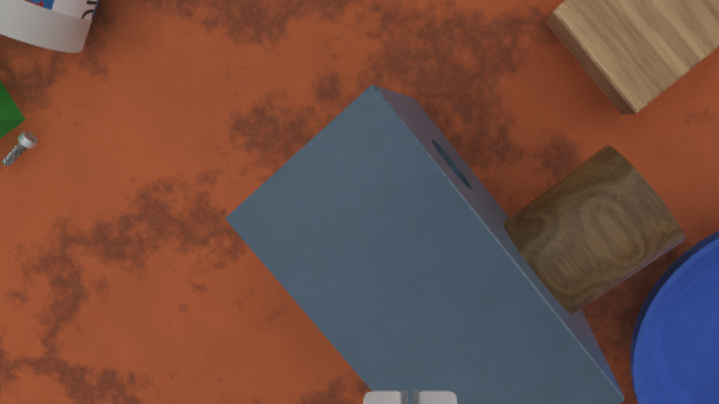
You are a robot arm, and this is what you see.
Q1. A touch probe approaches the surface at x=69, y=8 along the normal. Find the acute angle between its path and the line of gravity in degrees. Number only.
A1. 86

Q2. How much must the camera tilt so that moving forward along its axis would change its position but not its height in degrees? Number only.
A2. 74

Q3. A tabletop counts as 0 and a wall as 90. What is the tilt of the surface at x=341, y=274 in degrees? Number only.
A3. 0

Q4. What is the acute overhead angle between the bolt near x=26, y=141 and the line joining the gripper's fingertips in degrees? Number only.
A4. 38

